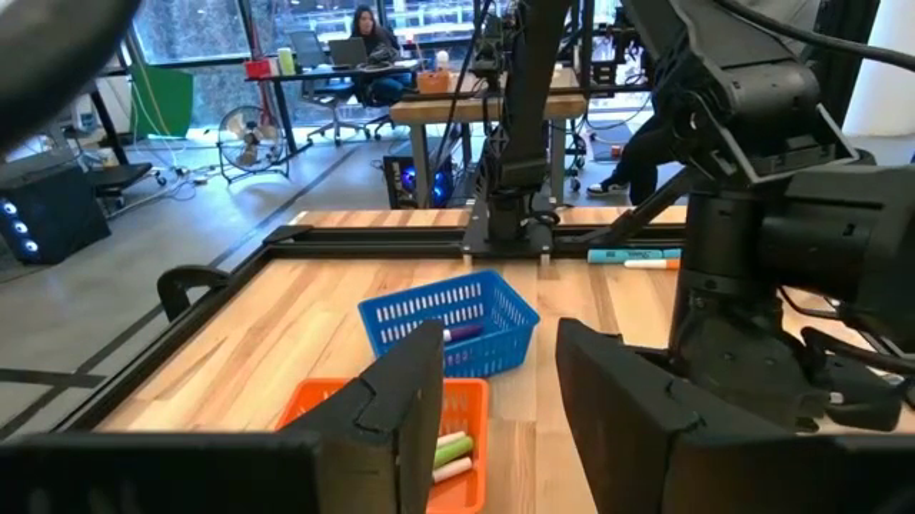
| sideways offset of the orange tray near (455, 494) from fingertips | Left: 1.5 cm. |
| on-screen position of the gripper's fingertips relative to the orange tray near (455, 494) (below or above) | Above. |
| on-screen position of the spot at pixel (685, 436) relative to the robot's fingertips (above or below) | Below. |
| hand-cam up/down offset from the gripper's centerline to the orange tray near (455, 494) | Down: 21.9 cm. |
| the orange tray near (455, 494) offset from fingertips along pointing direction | 16.2 cm. |
